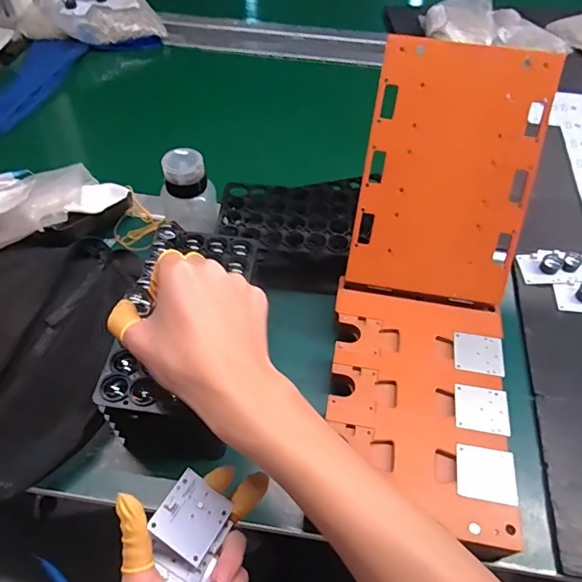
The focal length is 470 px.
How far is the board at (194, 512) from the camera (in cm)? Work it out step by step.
Opposite edges: (216, 491), (172, 552)
Physical span ≈ 5.2 cm
Span in the image = √((216 - 172)² + (552 - 491)²) = 75 px
Depth = focal length · physical span / span in the image = 470 · 5.2 / 75 = 32.6 cm
